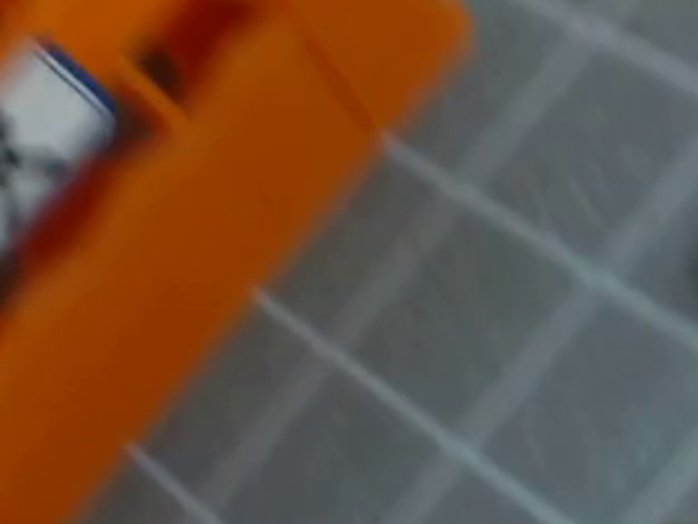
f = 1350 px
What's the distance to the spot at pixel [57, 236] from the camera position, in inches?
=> 10.8 inches.
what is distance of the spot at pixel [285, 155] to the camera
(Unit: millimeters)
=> 316 millimeters.
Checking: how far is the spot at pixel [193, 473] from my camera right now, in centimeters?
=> 32.9 centimeters.
